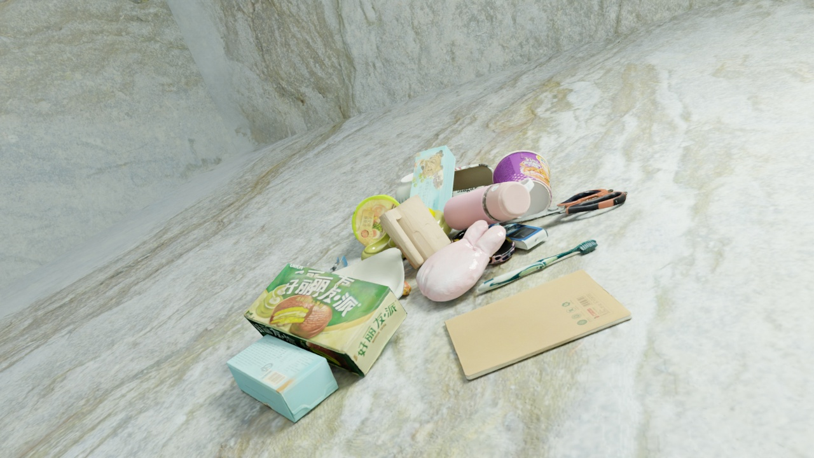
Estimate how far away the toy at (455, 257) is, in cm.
90.4
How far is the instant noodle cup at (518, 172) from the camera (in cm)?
106.3
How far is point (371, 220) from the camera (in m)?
1.155
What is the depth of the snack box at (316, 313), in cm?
85.6
